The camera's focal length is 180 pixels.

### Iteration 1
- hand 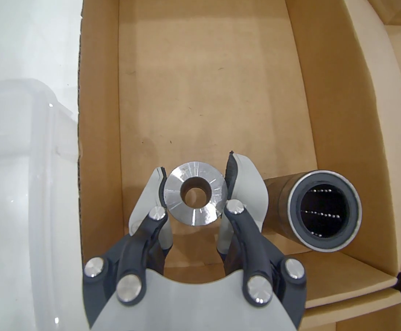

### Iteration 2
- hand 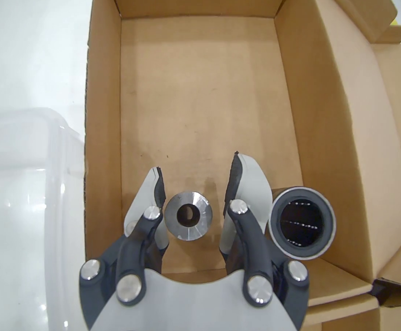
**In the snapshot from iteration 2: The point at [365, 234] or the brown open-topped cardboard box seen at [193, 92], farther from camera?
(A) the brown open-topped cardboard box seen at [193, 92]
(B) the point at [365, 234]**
A

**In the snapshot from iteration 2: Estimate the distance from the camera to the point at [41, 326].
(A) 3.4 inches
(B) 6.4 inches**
B

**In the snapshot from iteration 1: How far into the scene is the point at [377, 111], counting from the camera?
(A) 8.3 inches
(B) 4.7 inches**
B

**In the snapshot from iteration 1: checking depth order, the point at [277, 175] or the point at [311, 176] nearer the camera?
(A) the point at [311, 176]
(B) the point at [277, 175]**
A

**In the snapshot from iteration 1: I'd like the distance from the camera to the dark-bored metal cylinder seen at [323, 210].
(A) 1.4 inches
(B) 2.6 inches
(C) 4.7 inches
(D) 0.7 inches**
C

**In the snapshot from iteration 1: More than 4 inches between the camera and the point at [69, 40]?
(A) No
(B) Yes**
B

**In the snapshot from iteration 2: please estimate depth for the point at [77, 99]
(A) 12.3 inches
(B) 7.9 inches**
B

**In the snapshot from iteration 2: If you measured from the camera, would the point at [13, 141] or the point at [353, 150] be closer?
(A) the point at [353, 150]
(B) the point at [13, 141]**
A

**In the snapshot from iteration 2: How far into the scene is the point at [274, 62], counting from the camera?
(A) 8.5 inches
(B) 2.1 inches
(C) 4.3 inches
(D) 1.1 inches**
A

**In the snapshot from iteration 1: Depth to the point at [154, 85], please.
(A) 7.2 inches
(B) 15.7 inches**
A

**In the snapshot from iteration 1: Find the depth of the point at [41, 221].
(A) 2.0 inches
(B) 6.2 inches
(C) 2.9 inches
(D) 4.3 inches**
C

